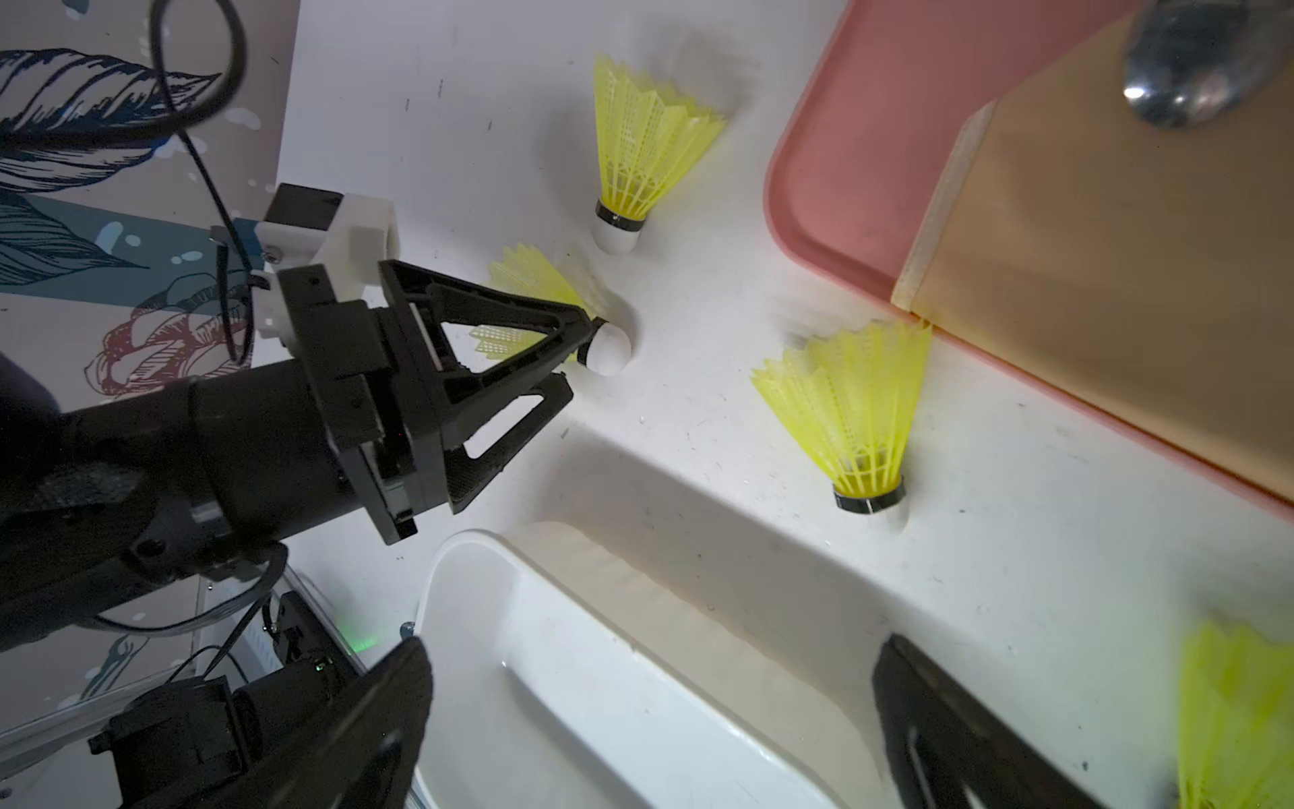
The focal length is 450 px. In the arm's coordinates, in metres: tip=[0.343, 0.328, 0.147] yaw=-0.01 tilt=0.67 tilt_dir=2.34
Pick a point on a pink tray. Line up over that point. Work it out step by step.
Pink tray: pixel (874, 141)
Going straight down, the gripper lands at: (787, 519)
Gap right in the picture ≈ 0.035 m
Gap up in the picture ≈ 0.150 m
Picture right, in the arm's axes = (cos(yaw), sin(yaw)) = (cos(-0.01), sin(-0.01)) = (1.000, -0.010)
Picture up, in the arm's axes = (-sin(yaw), cos(yaw)) = (0.010, 1.000)
Move = gap right × picture right + gap up × picture up = 0.035 × (1.000, -0.010) + 0.150 × (0.010, 1.000) = (0.037, 0.150) m
Target = tip + move = (0.343, 0.328) + (0.037, 0.150) = (0.380, 0.478) m
Distance to move = √(0.037² + 0.150²) = 0.154 m
Lined up to begin with (within 0.02 m)? 0.154 ≥ 0.02, so no
